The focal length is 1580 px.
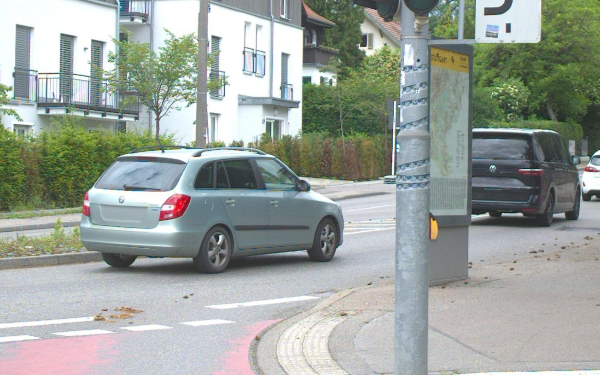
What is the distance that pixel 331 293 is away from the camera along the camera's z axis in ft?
55.0

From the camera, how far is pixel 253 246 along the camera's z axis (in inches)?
754

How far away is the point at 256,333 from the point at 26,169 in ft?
76.6

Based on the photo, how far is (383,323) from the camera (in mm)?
13743

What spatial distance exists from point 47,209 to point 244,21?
28.4 metres

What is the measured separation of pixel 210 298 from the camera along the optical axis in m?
15.9

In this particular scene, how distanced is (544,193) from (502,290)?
13.9m

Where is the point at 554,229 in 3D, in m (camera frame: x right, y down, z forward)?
(4.87, 0.80, 30.49)

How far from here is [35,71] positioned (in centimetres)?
4911

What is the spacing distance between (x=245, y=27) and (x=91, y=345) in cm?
5176

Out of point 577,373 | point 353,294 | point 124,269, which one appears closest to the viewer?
point 577,373

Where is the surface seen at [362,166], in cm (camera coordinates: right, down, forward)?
(229, -78, 5823)

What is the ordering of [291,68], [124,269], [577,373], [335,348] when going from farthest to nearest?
1. [291,68]
2. [124,269]
3. [335,348]
4. [577,373]

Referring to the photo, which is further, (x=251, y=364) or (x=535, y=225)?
(x=535, y=225)

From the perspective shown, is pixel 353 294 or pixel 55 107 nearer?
pixel 353 294

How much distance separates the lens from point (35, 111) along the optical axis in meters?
48.9

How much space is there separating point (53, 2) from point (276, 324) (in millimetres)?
37323

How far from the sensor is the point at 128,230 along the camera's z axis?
18.1 metres

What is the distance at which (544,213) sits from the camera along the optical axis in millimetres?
29567

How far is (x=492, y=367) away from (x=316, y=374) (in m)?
1.20

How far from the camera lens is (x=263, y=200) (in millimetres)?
19272

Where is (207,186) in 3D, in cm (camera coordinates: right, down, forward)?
(-109, -1, 1852)
